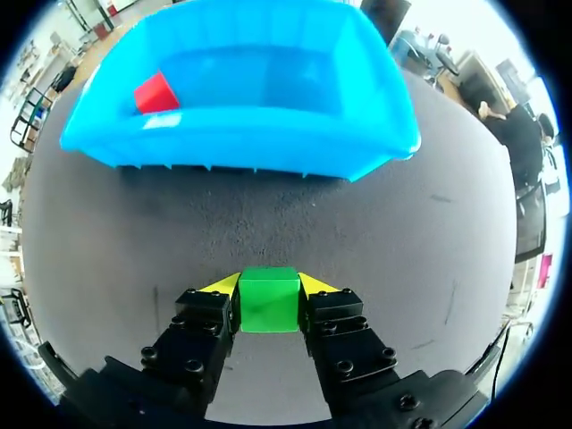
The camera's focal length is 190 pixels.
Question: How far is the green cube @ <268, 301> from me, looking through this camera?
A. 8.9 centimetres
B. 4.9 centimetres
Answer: A

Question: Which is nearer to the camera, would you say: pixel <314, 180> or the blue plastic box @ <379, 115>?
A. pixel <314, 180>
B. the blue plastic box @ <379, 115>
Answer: B

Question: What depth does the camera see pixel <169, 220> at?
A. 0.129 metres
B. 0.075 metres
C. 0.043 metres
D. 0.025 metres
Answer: A

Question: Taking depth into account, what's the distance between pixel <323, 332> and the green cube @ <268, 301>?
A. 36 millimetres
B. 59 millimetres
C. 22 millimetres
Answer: A

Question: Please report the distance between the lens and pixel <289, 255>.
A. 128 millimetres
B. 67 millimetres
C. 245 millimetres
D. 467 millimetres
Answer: A

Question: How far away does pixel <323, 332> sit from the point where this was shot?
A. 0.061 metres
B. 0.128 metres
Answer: A

